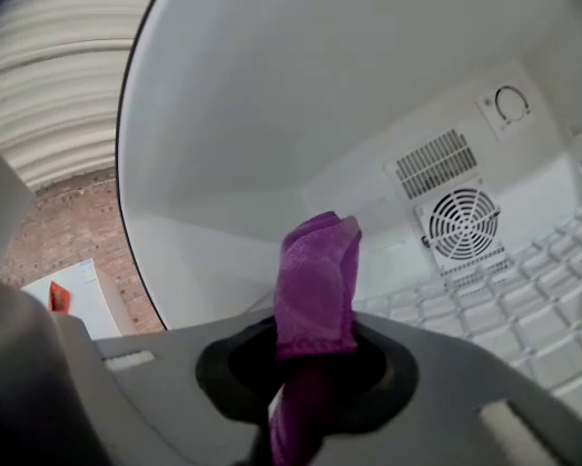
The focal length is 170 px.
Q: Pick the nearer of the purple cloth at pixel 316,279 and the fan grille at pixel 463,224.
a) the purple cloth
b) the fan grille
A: a) the purple cloth
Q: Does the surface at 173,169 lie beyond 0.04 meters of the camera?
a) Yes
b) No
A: a) Yes
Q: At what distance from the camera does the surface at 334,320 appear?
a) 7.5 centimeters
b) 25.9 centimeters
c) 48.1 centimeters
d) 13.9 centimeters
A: a) 7.5 centimeters
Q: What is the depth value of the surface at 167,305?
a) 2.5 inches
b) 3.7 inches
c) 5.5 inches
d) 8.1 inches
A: b) 3.7 inches
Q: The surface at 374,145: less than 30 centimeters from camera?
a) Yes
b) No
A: a) Yes
